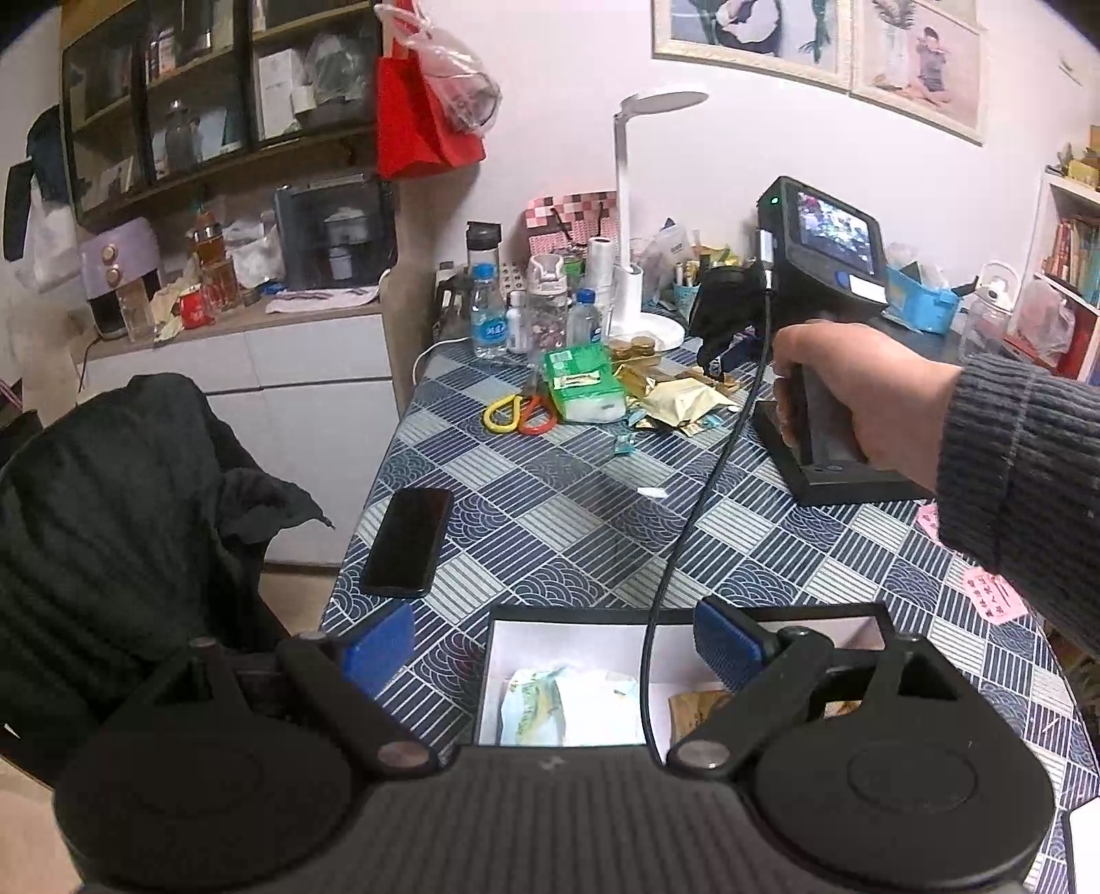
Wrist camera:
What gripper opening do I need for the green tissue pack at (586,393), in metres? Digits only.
0.103
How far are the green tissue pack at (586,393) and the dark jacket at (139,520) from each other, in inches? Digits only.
24.2
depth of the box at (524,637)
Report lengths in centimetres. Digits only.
38.9
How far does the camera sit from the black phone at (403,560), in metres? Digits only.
0.553
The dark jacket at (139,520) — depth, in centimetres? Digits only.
40.9
